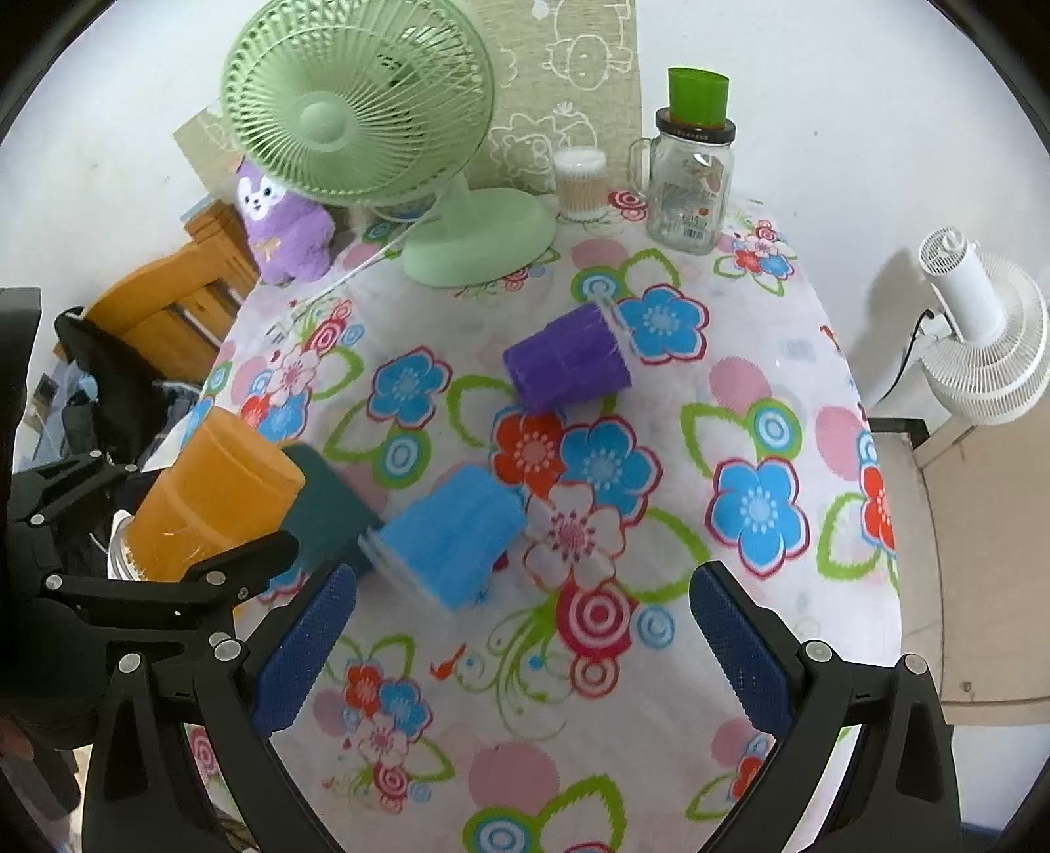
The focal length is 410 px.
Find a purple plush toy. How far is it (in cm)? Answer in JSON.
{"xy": [282, 223], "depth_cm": 36.4}
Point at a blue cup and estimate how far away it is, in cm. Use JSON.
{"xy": [453, 538], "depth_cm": 20.9}
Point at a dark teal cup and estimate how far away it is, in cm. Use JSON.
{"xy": [325, 512], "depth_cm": 23.7}
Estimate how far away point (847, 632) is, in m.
0.189
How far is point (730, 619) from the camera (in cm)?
8.4
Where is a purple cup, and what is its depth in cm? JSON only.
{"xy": [567, 361], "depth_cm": 24.8}
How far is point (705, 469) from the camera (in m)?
0.259
